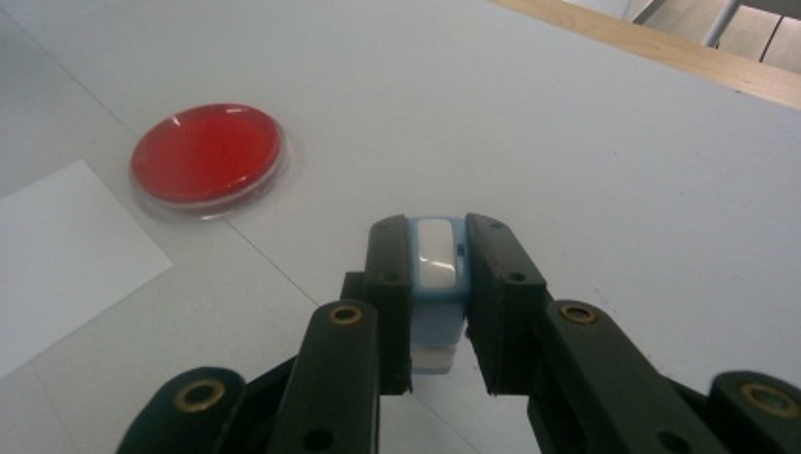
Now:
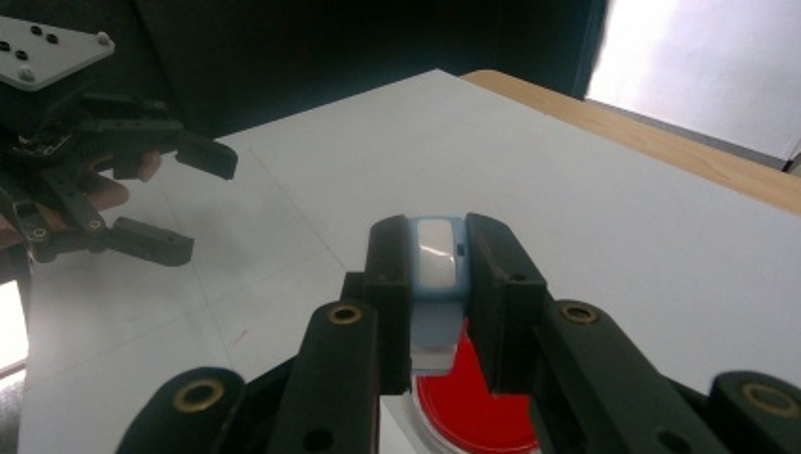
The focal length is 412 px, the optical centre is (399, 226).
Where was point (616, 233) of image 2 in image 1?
[376, 40]
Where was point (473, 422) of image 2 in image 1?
[185, 182]
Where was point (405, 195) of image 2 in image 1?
[172, 27]
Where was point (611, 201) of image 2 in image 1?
[380, 17]
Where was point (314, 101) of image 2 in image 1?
out of view
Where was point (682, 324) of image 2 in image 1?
[411, 100]
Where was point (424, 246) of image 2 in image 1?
moved
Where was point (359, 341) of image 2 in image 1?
on the gripper
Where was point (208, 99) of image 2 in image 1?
out of view
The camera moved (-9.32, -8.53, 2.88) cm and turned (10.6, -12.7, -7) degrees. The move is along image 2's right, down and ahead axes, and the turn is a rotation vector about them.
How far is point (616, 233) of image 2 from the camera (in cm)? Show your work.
Match in image 1: (376, 40)
Lens distortion: small
Corrected for the turn = (376, 40) rotated by (-10.6, 12.7, 7) degrees = (484, 127)
Parallax in x = 484 − 616 = -132 px
Pixels from centre = 484 − 399 = 85 px
Depth = (focal length × move right − pixels from centre × move ahead) ÷ parallax = (412 × (-9.32) − 85 × 2.88) ÷ (-132) = (-3839.84 − 244.8) ÷ (-132) = -4084.64 ÷ (-132) = 30.9 cm
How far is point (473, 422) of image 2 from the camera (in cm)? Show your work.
Match in image 1: (185, 182)
Lens distortion: small
Corrected for the turn = (185, 182) rotated by (-10.6, 12.7, 7) degrees = (293, 241)
Parallax in y = 241 − 422 = -181 px
Pixels from centre = 241 − 226 = 15 px
Depth = (focal length × move down − pixels from centre × move ahead) ÷ parallax = (412 × (-8.53) − 15 × 2.88) ÷ (-181) = (-3514.36 − 43.2) ÷ (-181) = -3557.56 ÷ (-181) = 19.7 cm
